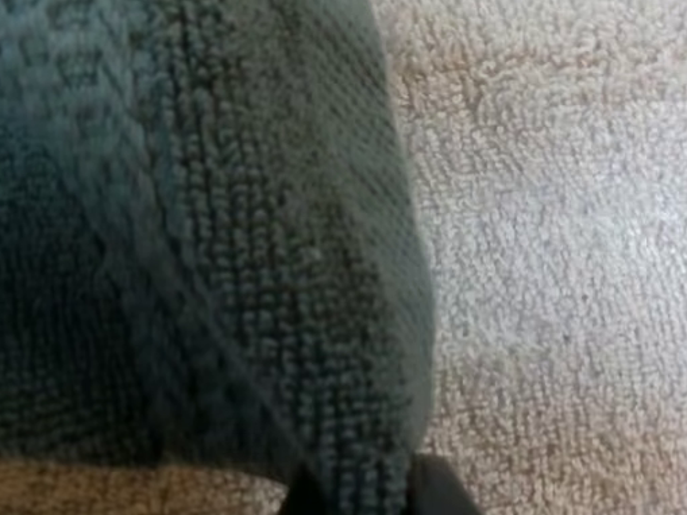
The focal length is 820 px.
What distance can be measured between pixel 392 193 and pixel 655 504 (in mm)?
91

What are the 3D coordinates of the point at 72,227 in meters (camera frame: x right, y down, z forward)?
(-0.045, -0.005, 0.136)

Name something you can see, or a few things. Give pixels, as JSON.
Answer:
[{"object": "towel", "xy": [124, 212]}]

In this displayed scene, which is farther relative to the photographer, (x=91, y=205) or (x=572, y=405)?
(x=572, y=405)

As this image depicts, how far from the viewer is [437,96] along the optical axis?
16.1 centimetres

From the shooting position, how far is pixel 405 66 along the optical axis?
0.521ft

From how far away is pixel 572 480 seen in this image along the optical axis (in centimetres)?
17.3

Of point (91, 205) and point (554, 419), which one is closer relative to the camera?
point (91, 205)

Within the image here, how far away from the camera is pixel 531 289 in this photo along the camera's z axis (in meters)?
0.168

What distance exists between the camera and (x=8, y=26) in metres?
0.129

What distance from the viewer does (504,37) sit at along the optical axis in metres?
0.165

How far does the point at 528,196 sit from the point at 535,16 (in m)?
0.035

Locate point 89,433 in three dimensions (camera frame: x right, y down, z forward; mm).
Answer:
(-44, 31, 142)

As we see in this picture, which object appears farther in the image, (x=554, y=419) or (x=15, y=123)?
(x=554, y=419)

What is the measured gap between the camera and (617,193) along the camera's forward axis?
17.3cm

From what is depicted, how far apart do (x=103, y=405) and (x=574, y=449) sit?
9.6 cm

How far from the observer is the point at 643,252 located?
175 mm
